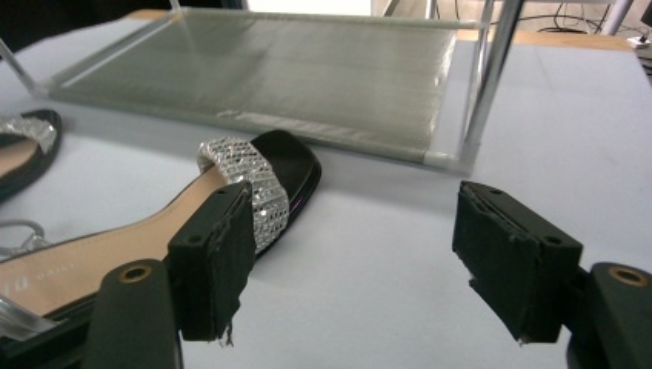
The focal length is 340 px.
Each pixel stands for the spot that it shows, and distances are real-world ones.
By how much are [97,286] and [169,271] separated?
0.441 feet

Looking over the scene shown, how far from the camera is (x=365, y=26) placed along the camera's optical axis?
17.20 inches

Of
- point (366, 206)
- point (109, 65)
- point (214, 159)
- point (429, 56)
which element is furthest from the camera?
point (109, 65)

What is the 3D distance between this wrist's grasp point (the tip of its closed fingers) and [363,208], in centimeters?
12.5

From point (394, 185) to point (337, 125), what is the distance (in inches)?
3.42

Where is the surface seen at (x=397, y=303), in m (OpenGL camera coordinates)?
(0.041, -0.067, -0.188)

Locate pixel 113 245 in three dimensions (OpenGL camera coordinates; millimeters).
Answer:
(-122, -35, -191)

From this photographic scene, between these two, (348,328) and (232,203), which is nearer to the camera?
(232,203)

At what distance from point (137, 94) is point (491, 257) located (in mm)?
402

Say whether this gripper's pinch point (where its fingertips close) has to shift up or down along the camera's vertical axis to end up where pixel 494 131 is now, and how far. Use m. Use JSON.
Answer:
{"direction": "up", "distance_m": 0.051}

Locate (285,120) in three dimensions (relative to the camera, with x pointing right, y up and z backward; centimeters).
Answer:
(-3.8, 5.9, -31.3)

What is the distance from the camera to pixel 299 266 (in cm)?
21.0

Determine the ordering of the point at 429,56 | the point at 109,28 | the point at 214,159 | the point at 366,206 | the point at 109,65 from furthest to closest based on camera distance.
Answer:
1. the point at 109,28
2. the point at 109,65
3. the point at 429,56
4. the point at 366,206
5. the point at 214,159

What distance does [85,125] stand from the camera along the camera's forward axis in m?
0.342

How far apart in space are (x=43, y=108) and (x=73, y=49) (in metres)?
0.158

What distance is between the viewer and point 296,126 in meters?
0.303

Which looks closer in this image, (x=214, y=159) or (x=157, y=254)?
(x=157, y=254)

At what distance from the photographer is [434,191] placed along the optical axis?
0.789 feet

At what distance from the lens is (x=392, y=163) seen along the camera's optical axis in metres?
0.263

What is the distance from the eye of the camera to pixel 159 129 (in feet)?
1.064

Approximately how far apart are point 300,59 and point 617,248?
1.106 ft

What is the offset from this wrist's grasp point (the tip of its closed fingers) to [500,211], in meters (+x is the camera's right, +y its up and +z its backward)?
(0.032, 0.000, 0.034)

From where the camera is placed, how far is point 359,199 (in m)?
0.242

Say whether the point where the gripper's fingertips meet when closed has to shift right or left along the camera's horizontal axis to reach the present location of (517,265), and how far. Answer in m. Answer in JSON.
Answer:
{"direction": "right", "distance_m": 0.032}

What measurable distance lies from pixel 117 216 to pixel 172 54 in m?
0.268

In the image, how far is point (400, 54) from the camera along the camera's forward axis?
0.381 m

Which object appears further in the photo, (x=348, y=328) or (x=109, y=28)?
(x=109, y=28)
